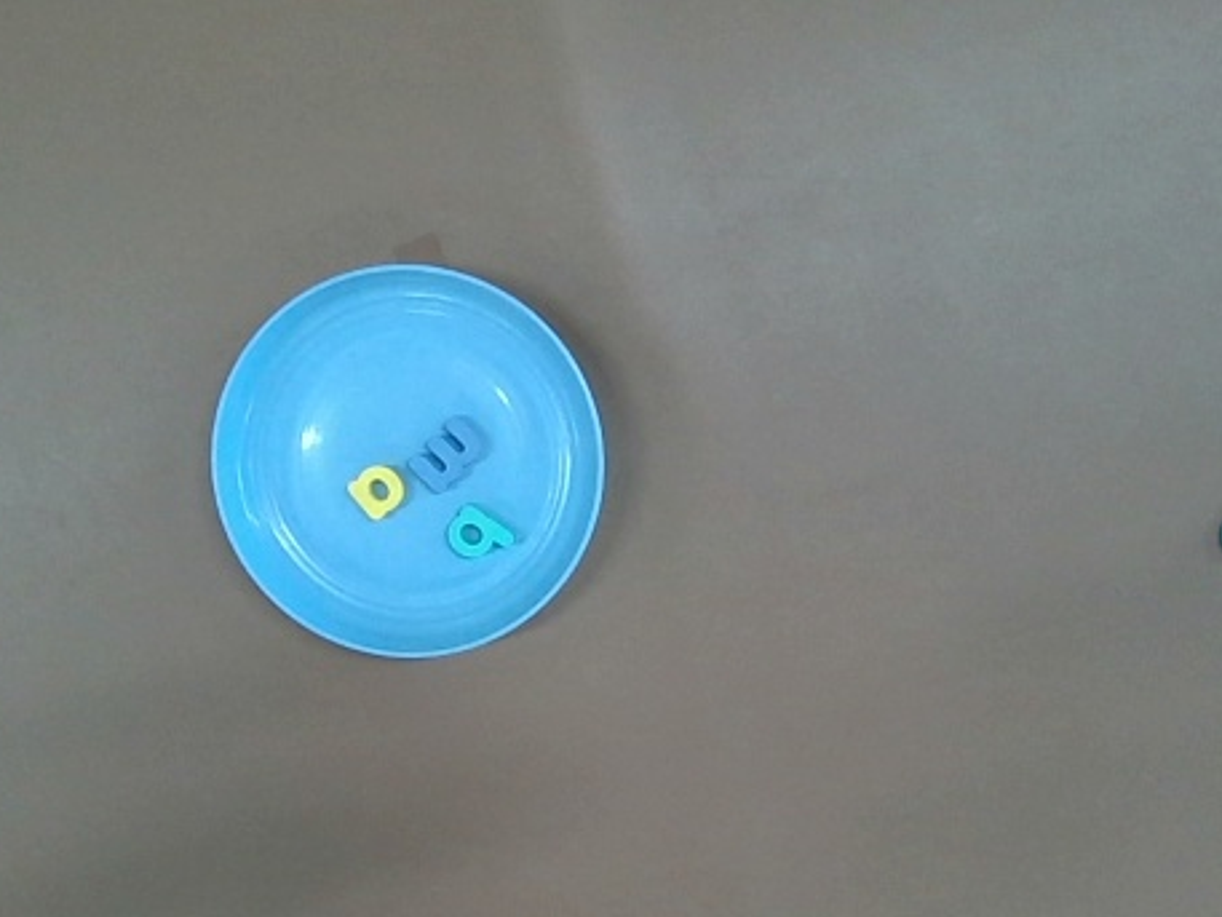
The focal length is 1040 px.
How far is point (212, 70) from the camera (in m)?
0.517
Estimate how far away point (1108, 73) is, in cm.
51.8
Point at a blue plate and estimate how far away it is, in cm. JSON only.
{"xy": [407, 426], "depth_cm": 53.8}
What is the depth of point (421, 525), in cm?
54.5
